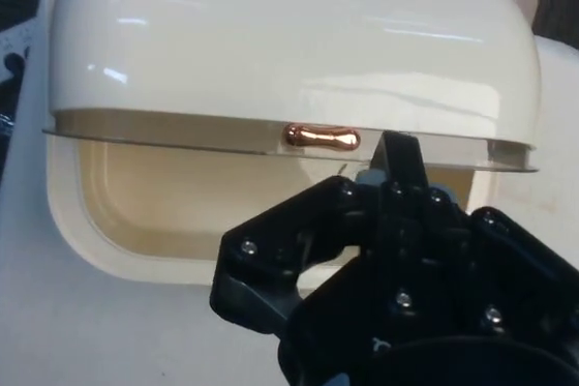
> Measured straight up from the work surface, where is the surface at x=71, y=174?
The surface at x=71, y=174 is 139mm above the work surface.
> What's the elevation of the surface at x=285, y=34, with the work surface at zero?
Relative to the work surface, the height of the surface at x=285, y=34 is 259mm.
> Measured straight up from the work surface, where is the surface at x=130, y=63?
The surface at x=130, y=63 is 261mm above the work surface.
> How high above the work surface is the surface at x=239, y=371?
The surface at x=239, y=371 is 0mm above the work surface.
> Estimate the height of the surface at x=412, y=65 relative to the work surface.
Measured up from the work surface, the surface at x=412, y=65 is at 258mm.
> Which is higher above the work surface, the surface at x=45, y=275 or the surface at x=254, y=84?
The one that's higher is the surface at x=254, y=84.
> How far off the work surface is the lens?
The lens's height over the work surface is 624mm.
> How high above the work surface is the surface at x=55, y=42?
Relative to the work surface, the height of the surface at x=55, y=42 is 233mm.
